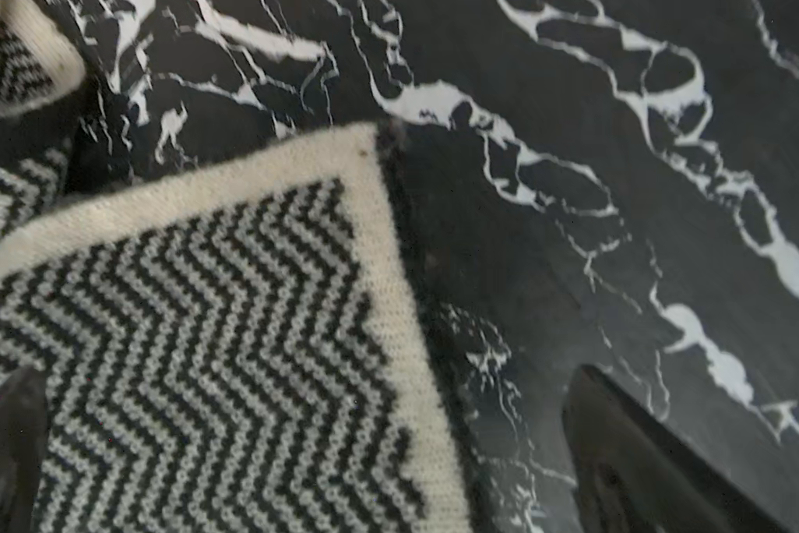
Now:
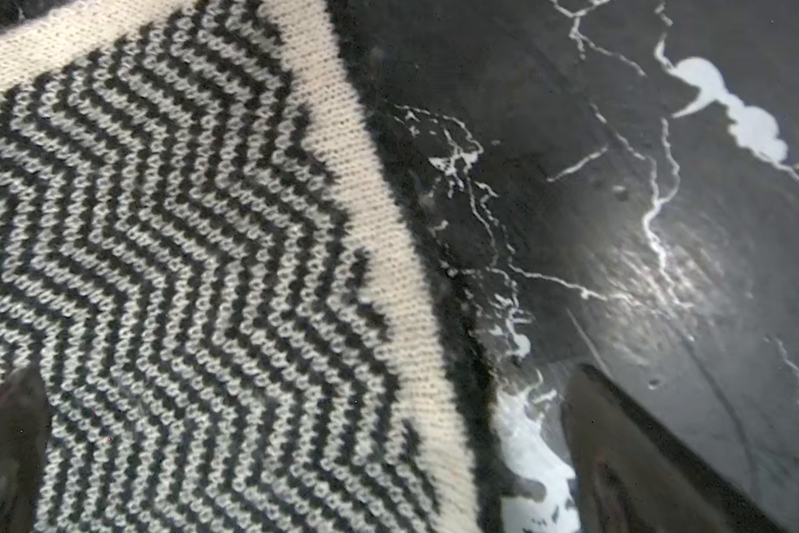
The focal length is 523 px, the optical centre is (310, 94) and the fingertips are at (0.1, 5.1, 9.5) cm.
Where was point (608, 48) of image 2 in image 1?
[613, 286]
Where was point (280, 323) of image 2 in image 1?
[327, 487]
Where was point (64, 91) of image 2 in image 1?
[163, 247]
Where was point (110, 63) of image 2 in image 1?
[207, 229]
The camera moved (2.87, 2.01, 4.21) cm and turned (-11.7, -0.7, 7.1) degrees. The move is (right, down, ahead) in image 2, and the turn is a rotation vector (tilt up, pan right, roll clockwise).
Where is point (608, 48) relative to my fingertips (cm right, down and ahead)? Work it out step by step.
In image 1: (613, 286)
Lens distortion: small, but non-square pixels can throw off triangulation
Depth by eye ≈ 12.7 cm
Right of the camera = (x − centre x) × depth ÷ focal length = (608 − 310) × 12.7 ÷ 523 = 7.2 cm
Down from the camera = (y − centre y) × depth ÷ focal length = (48 − 94) × 12.7 ÷ 523 = -1.1 cm
Offset = (right, down, depth) − fingertips = (7.2, -1.1, 12.7) − (0.1, 5.1, 9.5) = (7.1, -6.2, 3.2) cm
Between the fingers? no
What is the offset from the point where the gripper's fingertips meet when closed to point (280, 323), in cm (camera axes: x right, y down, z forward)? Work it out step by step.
In image 1: (327, 487)
Lens distortion: small
With the camera's turn undone = (327, 487) rotated by (11.7, 0.7, -7.1) degrees = (368, 336)
Parallax in x = 368 − 280 = 88 px
Pixels from centre = 368 − 310 = 58 px
Depth = (focal length × move right − pixels from centre × move ahead) ÷ parallax = (523 × 2.87 − 58 × 4.21) ÷ 88 = (1501.01 − 244.18) ÷ 88 = 1256.83 ÷ 88 = 14.3 cm
Right of the camera ≈ -0.8 cm
Down from the camera ≈ 5.8 cm
Offset = (right, down, depth) − fingertips = (-0.8, 5.8, 14.3) − (0.1, 5.1, 9.5) = (-0.9, 0.7, 4.8) cm
Between the fingers? no
